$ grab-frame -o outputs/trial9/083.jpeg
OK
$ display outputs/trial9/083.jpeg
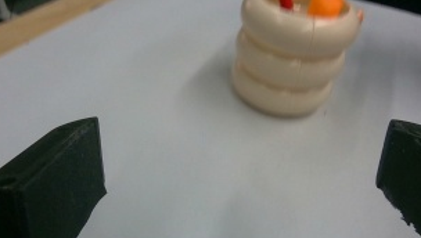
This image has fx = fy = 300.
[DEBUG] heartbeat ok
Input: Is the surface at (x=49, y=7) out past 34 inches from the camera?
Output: no
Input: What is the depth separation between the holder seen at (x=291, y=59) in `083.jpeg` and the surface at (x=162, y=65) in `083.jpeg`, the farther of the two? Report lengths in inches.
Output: 3.5
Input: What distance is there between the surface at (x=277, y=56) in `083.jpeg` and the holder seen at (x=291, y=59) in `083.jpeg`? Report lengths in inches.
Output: 0.5
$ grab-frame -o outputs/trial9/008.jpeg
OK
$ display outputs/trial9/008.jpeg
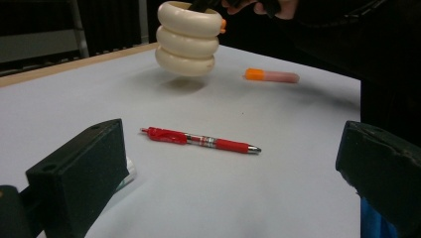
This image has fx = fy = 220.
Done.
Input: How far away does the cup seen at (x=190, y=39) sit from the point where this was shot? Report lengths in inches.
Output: 12.6
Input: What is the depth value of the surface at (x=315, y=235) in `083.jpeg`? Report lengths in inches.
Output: 8.2
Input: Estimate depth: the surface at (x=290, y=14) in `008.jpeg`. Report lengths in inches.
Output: 13.9
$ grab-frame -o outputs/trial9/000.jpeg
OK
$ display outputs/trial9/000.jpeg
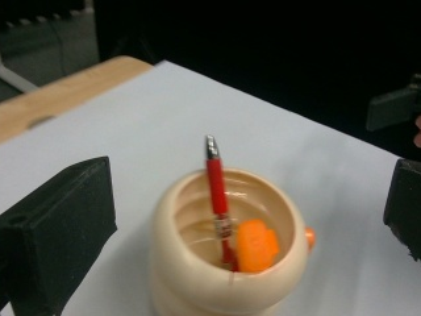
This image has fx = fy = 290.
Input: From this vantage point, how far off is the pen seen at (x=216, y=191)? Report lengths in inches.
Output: 7.8
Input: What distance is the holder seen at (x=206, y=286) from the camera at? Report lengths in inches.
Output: 6.0
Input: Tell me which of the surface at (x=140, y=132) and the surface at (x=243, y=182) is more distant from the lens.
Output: surface at (x=140, y=132)
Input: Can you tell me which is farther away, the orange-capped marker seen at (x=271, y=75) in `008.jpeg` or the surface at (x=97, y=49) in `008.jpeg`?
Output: surface at (x=97, y=49) in `008.jpeg`
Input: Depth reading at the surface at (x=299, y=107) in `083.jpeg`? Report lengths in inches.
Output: 11.1
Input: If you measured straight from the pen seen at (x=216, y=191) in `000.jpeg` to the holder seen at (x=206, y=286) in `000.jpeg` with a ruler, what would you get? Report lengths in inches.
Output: 2.6
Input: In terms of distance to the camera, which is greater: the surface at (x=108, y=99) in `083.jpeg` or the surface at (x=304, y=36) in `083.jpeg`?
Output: surface at (x=108, y=99) in `083.jpeg`
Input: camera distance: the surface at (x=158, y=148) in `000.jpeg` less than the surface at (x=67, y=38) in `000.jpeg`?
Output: yes
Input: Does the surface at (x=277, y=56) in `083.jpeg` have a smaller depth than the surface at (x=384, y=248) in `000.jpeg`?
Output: yes
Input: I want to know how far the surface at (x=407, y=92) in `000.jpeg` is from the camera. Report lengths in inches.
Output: 8.8
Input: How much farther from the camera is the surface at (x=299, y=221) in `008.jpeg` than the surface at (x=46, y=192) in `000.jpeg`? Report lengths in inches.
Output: 4.8
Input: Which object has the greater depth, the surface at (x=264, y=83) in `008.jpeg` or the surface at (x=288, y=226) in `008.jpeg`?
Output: surface at (x=264, y=83) in `008.jpeg`
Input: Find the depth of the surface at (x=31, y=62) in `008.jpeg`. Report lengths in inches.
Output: 69.8
